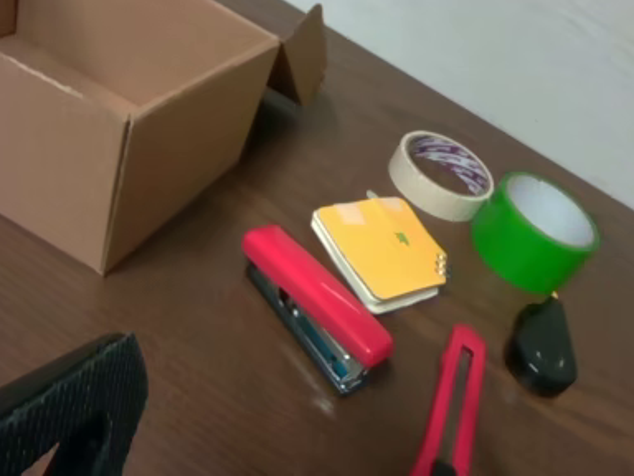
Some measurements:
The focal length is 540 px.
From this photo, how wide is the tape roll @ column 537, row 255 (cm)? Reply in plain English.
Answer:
Edge to edge, the tape roll @ column 537, row 255 spans 8.0 centimetres.
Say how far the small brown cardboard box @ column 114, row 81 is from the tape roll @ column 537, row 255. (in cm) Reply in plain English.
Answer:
From the small brown cardboard box @ column 114, row 81 to the tape roll @ column 537, row 255 it is 32.7 centimetres.
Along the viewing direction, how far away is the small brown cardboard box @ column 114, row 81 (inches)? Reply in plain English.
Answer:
From where the picture was taken, the small brown cardboard box @ column 114, row 81 is about 14.9 inches away.
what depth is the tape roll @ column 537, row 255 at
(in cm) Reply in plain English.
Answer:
In camera coordinates, the tape roll @ column 537, row 255 has a depth of 39.0 centimetres.
